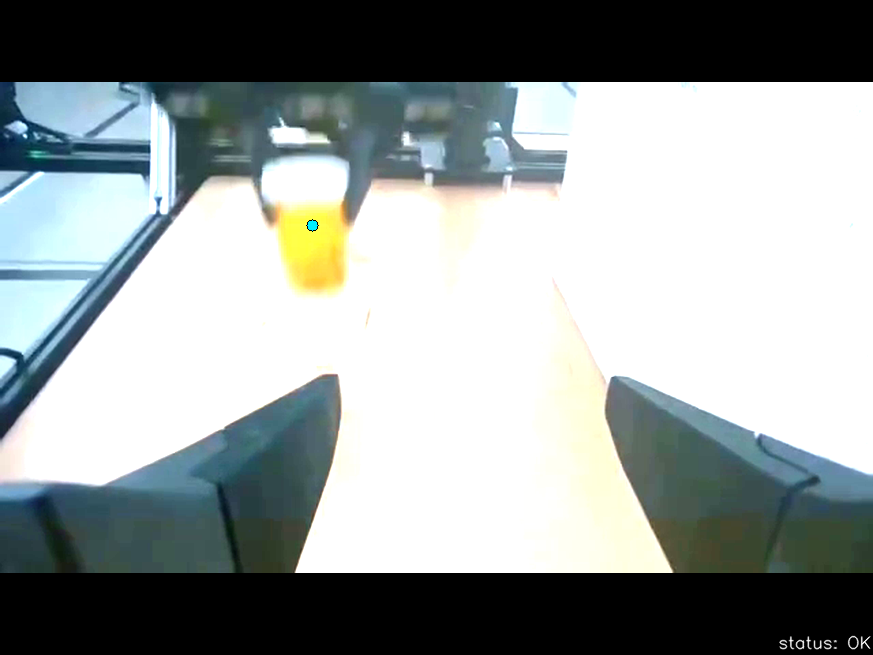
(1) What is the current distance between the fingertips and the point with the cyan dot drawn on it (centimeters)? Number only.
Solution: 16.5
